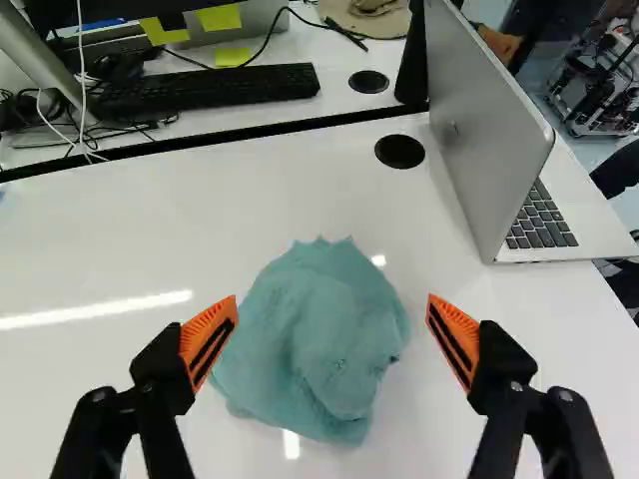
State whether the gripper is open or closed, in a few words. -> The gripper is open.
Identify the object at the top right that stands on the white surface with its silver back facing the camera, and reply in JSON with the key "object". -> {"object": "laptop"}
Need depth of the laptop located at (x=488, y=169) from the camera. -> 0.232 meters
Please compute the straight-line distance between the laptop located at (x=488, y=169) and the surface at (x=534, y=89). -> 2.608 meters
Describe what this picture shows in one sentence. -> A gripper with orange-padded fingers is positioned over a crumpled teal cloth on a glossy white table, with a silver laptop to the right and a black keyboard on a desk behind.
